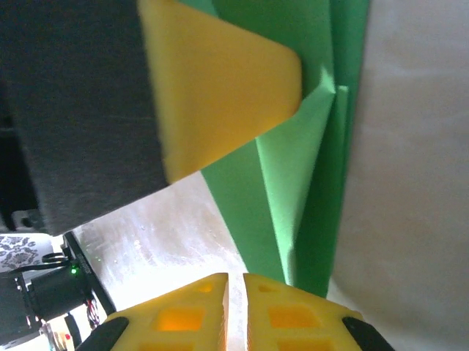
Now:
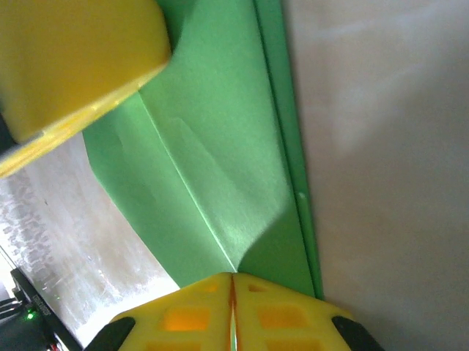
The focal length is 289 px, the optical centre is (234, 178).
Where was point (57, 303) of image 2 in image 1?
[99, 264]
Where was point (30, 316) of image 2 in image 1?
[73, 271]
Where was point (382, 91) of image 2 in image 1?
[438, 127]
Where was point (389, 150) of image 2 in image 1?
[436, 173]
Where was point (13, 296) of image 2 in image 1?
[60, 251]
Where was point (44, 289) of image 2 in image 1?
[87, 250]
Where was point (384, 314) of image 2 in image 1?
[408, 309]
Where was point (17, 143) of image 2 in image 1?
moved
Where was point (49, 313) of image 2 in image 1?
[90, 271]
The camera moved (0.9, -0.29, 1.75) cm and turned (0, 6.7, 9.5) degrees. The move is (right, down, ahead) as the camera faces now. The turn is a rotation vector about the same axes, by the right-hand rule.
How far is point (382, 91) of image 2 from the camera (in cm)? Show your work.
Same point in image 1: (438, 127)
Lens distortion: small
Without the rotation = (438, 127) rotated by (0, -6.7, -9.5) degrees = (381, 102)
Parallax in y = 102 - 91 = 11 px
Pixels from centre = 102 - 178 = -76 px
Depth = (focal length × move down - pixels from centre × move ahead) / parallax = (289 × (-0.29) - (-76) × 1.75) / 11 = (-83.81 - (-133)) / 11 = 49.19 / 11 = 4.5 cm
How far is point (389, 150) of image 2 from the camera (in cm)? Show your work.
Same point in image 1: (436, 173)
Lens distortion: small
Without the rotation = (436, 173) rotated by (0, -6.7, -9.5) degrees = (386, 145)
Parallax in y = 145 - 150 = -5 px, too small to triangulate
Depth ≈ 5.1 cm
